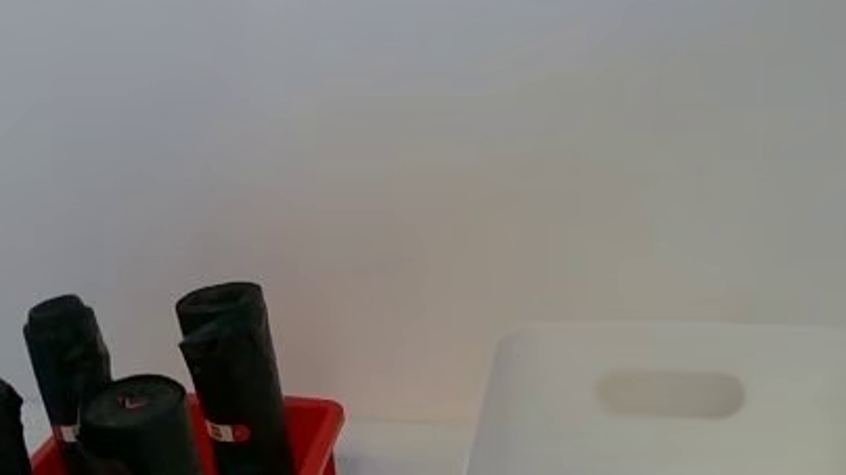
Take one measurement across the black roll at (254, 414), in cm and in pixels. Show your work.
Physical span ≈ 4.3 cm
Edge pixels: (208, 423), (284, 409)
Apparent span = sqrt((284 - 208)^2 + (423 - 409)^2) = 77 px
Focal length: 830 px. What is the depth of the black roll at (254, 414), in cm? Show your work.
Depth = focal length * physical span / apparent span = 830 * 4.3 / 77 = 46.4 cm
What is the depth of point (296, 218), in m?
0.572
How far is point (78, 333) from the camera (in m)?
0.452
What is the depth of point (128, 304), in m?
0.638
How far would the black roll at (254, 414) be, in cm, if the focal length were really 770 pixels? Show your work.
Depth = focal length * physical span / apparent span = 770 * 4.3 / 77 = 43.0 cm
